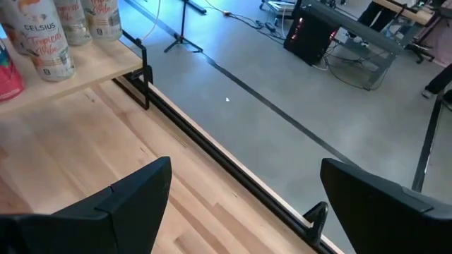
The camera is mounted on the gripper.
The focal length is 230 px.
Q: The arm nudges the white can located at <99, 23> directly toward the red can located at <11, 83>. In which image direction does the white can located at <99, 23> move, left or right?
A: Left.
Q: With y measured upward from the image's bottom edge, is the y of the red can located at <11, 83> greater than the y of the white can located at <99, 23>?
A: No.
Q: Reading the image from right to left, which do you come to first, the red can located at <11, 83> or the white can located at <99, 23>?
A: The white can.
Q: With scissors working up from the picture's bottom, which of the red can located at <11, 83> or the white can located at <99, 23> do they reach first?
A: The red can.
